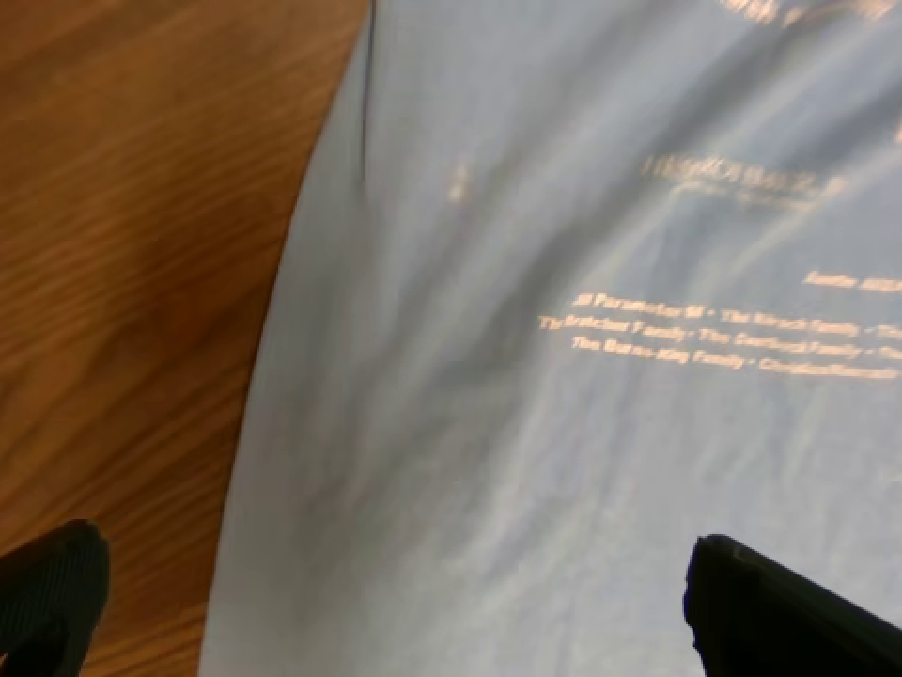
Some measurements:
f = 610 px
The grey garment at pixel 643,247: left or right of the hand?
Right.

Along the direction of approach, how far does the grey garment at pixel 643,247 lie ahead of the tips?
5.8in.

